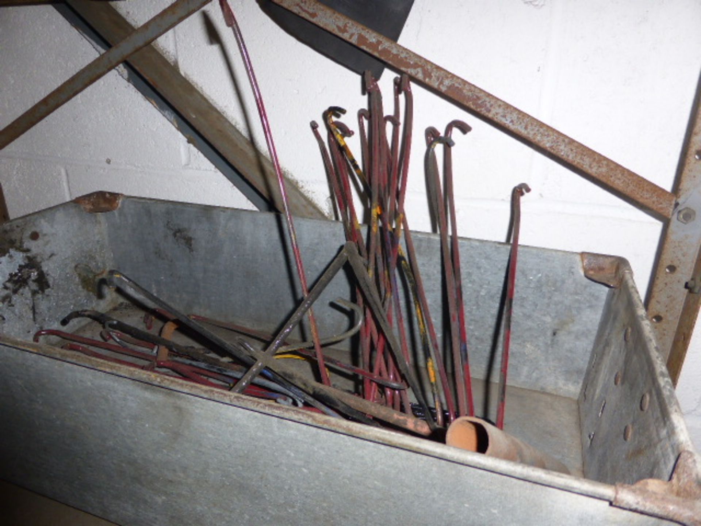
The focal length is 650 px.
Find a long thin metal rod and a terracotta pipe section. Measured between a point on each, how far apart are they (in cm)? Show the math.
Long thin metal rod: at (198, 329), depth: about 90.0 cm
Terracotta pipe section: at (497, 443), depth: about 68.1 cm
Offset across the image: about 37.5 cm
Depth offset = 90.0 - 68.1 = 21.9 cm
Total distance = sqrt(offset across the image^2 + depth offset^2) = sqrt(37.5^2 + 21.9^2) = 43.4 cm
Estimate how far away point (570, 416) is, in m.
1.058
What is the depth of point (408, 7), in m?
1.038
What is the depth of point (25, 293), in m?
1.179
